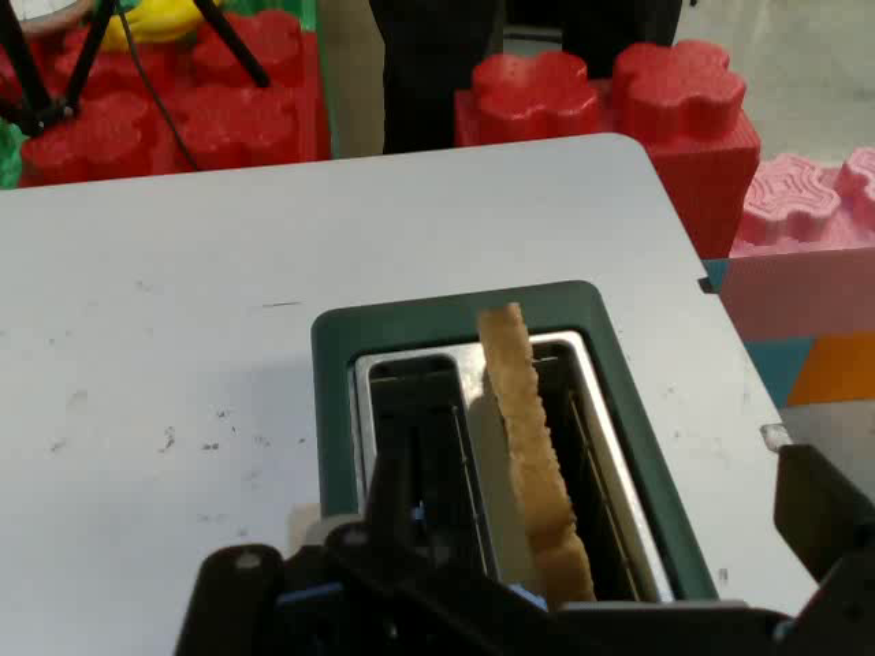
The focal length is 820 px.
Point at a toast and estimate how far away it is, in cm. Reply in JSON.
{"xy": [527, 438], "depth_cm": 24.7}
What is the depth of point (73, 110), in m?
0.872
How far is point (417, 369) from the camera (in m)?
0.339
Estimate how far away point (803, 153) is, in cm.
166.1
